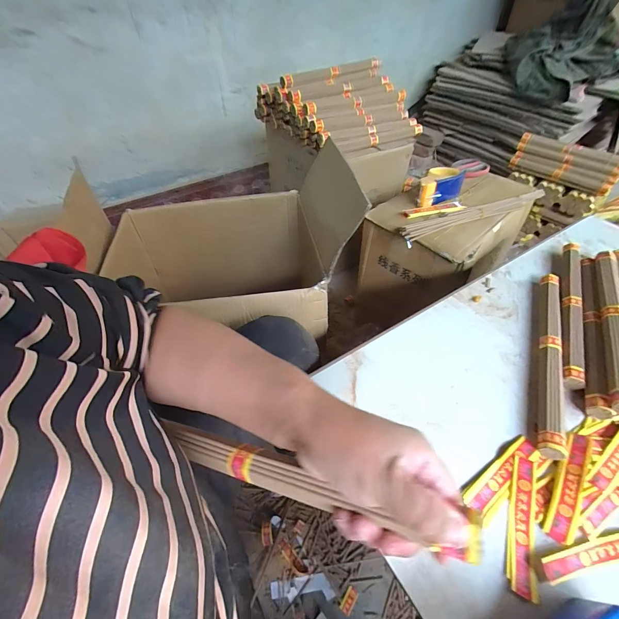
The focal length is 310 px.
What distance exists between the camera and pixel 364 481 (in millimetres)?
173

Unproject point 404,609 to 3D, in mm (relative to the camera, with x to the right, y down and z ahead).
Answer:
(178, 566, 580)

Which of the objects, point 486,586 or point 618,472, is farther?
point 618,472

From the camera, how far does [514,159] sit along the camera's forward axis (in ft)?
3.668

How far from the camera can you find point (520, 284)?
0.547 m

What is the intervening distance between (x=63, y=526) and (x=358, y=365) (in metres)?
0.349

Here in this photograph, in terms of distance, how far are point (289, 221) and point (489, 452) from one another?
2.206 ft

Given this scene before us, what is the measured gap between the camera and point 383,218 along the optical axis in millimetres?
754

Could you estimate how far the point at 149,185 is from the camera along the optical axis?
3.984 feet

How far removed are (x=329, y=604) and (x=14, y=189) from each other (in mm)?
1463

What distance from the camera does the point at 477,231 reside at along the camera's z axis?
69.5cm

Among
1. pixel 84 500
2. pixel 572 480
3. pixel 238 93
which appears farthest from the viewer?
pixel 238 93

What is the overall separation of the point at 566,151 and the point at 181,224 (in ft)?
4.114

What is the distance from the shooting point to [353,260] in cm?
110.0

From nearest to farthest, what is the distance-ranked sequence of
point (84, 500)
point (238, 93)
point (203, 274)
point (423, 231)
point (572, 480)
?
1. point (84, 500)
2. point (572, 480)
3. point (423, 231)
4. point (203, 274)
5. point (238, 93)

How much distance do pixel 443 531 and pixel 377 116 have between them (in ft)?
3.330

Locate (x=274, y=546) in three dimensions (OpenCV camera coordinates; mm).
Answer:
(-74, 495, 643)

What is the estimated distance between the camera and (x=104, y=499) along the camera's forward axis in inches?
5.93

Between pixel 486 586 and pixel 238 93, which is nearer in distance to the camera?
pixel 486 586

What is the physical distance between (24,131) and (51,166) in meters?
0.110

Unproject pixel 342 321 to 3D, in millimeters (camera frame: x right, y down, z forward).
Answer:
(112, 40, 1051)

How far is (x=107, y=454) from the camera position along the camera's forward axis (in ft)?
0.570

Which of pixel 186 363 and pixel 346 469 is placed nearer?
pixel 346 469
